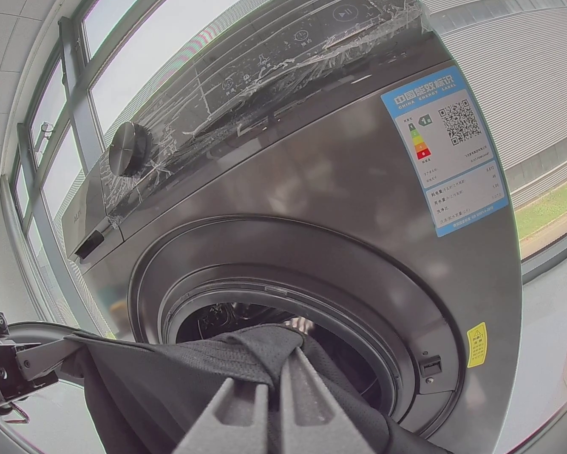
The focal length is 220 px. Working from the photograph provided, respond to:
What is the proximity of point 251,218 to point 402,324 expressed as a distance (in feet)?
0.544

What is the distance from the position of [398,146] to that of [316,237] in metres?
0.091

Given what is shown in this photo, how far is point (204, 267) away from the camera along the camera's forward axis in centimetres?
22.3

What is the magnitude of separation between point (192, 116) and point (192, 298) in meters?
0.192

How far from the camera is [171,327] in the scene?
26.5 centimetres

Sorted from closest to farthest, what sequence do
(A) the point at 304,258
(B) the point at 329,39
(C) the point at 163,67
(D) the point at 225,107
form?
(B) the point at 329,39, (D) the point at 225,107, (A) the point at 304,258, (C) the point at 163,67

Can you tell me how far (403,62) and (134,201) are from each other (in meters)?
0.281

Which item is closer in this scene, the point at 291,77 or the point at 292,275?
the point at 291,77

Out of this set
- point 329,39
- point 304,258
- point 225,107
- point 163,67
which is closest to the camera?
point 329,39

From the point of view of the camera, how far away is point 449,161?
0.132 metres

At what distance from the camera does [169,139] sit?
179 millimetres

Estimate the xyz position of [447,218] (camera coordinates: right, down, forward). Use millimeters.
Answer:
(121, -6, 142)

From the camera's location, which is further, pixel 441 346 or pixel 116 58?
pixel 116 58

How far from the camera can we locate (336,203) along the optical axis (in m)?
0.162

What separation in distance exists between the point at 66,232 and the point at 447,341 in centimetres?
57.0

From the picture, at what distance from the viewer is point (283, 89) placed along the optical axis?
0.143 metres

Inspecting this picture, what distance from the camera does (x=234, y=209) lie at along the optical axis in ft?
0.609

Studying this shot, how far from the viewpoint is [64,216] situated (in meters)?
0.299

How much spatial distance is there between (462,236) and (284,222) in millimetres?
139

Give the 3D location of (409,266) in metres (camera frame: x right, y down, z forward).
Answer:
(0.099, 0.030, 0.159)

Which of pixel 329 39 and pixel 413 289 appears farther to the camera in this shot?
pixel 413 289

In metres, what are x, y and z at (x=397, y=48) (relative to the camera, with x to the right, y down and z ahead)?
(0.082, -0.125, 0.120)

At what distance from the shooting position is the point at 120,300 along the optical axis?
0.931ft
